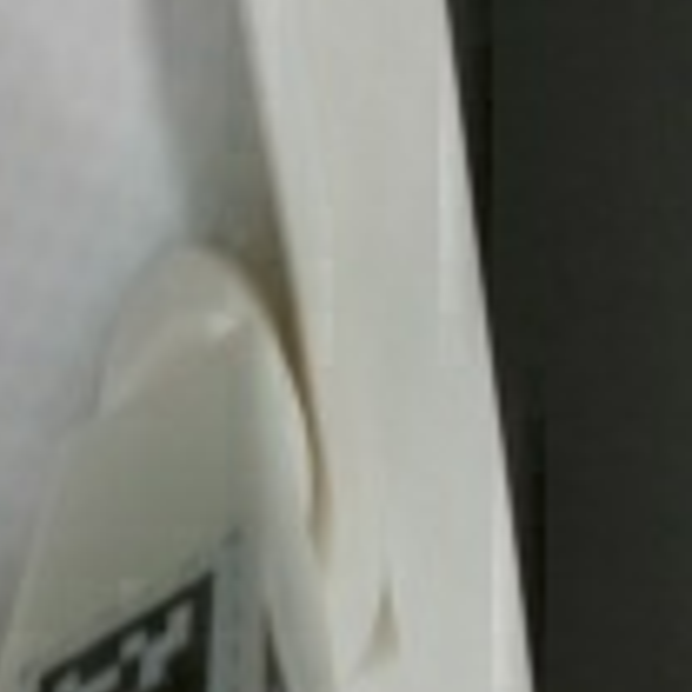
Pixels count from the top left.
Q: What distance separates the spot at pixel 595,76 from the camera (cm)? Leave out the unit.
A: 19.1
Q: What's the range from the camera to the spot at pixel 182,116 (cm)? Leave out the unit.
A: 17.4
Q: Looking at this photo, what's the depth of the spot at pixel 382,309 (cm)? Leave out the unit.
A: 15.9
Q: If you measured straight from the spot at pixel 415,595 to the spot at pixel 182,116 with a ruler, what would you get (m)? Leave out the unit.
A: 0.058
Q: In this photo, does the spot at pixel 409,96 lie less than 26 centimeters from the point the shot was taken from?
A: Yes.
